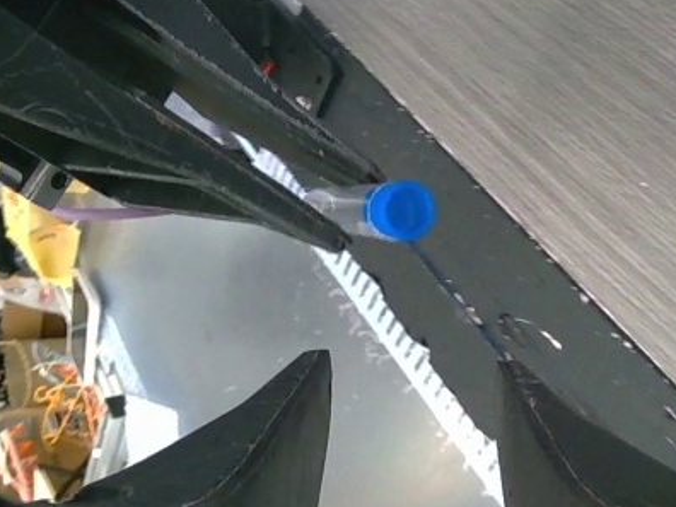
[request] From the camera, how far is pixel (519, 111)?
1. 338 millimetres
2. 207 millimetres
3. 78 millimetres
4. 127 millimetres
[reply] 1. 338 millimetres
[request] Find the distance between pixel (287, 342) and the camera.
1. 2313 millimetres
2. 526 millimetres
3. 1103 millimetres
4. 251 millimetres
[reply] 2. 526 millimetres
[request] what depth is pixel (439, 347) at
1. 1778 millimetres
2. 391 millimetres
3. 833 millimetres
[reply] 2. 391 millimetres
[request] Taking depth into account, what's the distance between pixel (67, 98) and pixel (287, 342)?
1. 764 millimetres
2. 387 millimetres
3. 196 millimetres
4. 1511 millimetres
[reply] 2. 387 millimetres
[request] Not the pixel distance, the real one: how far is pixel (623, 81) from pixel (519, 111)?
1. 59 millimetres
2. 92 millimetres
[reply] 1. 59 millimetres
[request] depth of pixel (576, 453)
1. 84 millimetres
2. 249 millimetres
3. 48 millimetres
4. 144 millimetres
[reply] 1. 84 millimetres
